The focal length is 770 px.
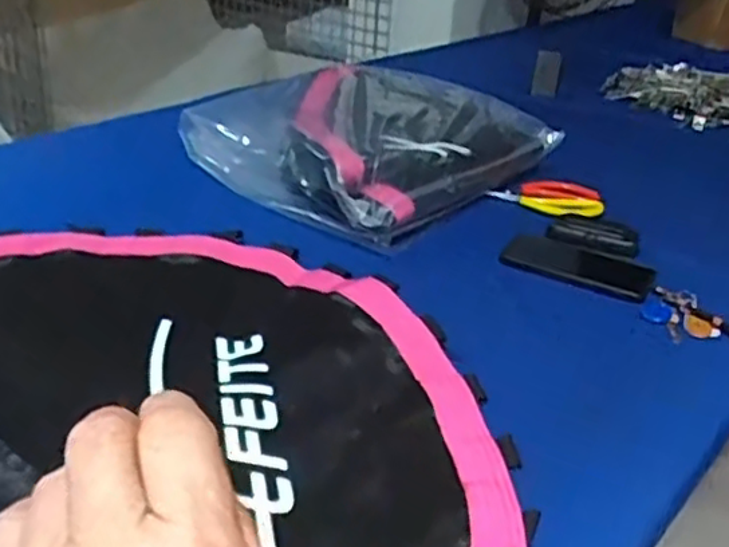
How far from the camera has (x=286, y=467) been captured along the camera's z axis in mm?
580

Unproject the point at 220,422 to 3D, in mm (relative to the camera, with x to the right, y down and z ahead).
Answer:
(-117, 121, 625)

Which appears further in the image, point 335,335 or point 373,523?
point 335,335

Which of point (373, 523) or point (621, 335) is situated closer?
point (373, 523)

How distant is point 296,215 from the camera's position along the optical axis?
0.971 m

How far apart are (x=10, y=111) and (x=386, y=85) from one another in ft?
3.765

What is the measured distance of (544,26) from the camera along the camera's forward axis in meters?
2.218

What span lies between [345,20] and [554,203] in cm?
162.9

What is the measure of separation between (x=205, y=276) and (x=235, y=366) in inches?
6.18

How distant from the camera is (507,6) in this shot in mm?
2102

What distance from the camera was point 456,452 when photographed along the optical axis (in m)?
0.603

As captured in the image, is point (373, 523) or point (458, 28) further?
point (458, 28)

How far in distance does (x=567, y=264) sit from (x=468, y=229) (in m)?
0.137

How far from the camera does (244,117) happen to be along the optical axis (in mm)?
1071

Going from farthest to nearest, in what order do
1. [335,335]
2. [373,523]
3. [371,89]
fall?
[371,89], [335,335], [373,523]

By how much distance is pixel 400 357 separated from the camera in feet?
2.306

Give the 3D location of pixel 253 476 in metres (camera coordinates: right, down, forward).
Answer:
(-0.082, 0.150, 0.569)

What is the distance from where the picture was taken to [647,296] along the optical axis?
0.858 meters

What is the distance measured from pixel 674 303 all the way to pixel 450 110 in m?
0.447

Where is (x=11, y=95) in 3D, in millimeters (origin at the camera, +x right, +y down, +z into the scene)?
(-846, -426, 1846)

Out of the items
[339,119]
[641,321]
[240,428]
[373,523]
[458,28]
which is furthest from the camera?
[458,28]

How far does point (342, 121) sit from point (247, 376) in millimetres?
450

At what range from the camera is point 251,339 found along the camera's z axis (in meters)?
0.713
